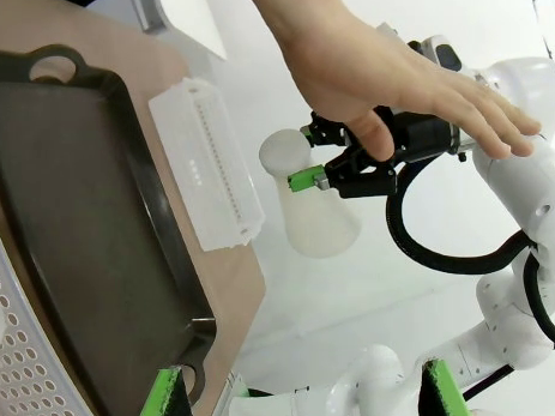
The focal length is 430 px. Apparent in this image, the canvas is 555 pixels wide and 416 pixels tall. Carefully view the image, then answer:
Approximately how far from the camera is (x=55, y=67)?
1.407 ft

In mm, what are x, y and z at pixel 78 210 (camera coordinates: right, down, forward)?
(-201, 0, 409)

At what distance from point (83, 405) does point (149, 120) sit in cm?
50.6

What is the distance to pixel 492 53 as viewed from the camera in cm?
127.7

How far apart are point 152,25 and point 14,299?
1.008 m

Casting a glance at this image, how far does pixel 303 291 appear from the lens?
5.220 feet

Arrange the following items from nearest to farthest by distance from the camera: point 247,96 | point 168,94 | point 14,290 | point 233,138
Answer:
point 14,290 → point 168,94 → point 233,138 → point 247,96

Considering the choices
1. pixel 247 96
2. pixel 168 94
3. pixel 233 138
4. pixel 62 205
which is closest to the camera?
pixel 62 205

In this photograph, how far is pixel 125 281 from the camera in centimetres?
45.1

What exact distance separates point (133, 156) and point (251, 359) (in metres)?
1.342

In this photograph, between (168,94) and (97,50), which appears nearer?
(97,50)

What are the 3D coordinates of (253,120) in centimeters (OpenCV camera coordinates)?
(-8.3, -30.0, 146.9)

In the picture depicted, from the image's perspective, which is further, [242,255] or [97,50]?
[242,255]

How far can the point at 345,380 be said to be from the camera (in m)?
0.922

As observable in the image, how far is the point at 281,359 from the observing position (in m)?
1.679

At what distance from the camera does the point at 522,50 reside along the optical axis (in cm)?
125.3

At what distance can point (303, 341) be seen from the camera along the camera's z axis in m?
1.643

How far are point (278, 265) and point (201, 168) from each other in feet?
3.130

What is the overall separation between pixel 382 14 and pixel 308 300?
1.051 metres

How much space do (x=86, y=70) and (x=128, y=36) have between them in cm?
22.5

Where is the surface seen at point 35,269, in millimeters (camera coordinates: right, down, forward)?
(-197, 46, 314)

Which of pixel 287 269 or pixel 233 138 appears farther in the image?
pixel 287 269

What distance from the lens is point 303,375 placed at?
168.3cm
